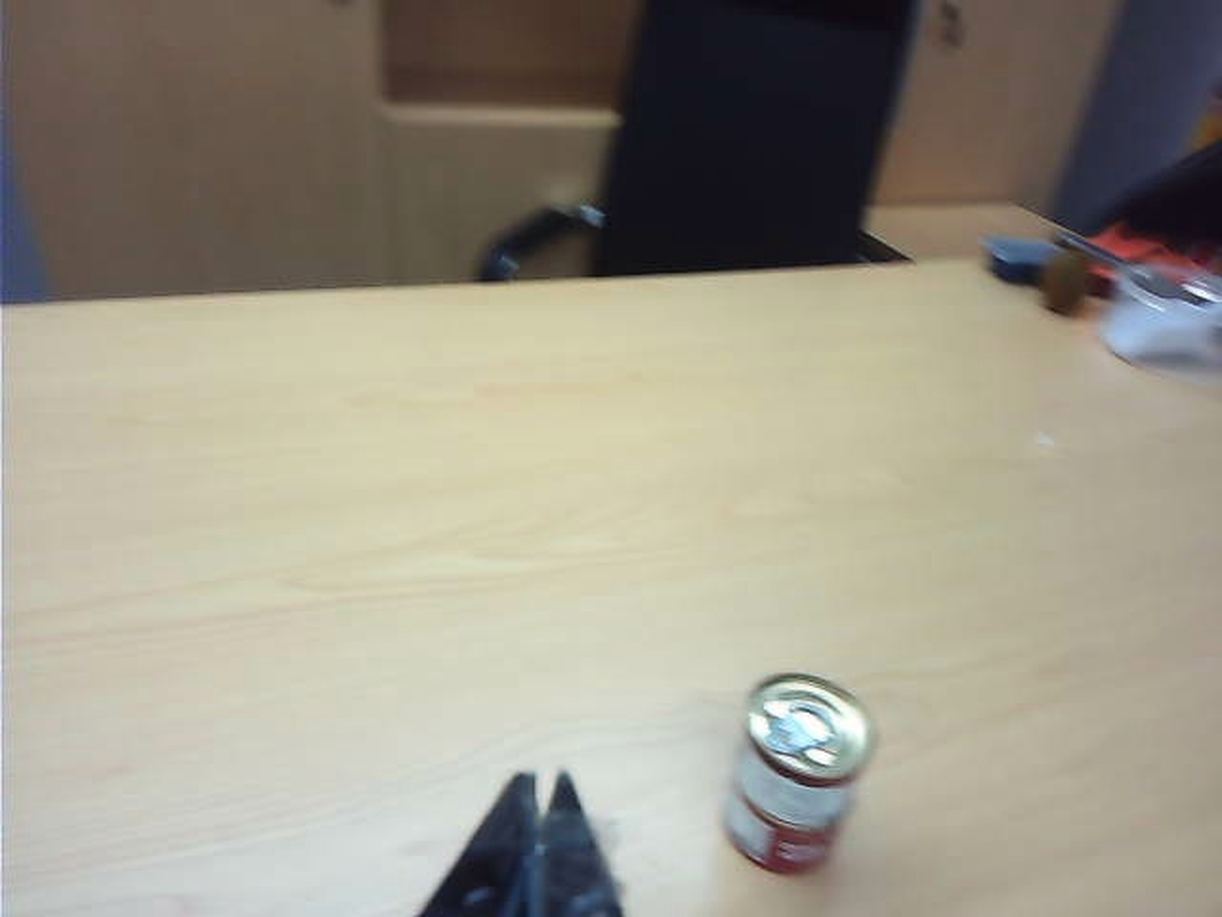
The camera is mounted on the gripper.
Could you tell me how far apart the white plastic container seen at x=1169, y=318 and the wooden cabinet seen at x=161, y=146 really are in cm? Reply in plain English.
About 138.9 cm, straight-line.
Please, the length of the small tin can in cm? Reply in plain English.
close to 8.6 cm
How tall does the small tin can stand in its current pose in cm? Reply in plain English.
It stands 7.1 cm high.
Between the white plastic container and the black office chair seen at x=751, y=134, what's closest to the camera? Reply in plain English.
That's the white plastic container.
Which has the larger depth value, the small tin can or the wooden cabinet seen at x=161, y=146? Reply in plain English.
The wooden cabinet.
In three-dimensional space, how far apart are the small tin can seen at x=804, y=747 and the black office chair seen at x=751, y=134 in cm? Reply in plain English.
It's about 125.3 cm.
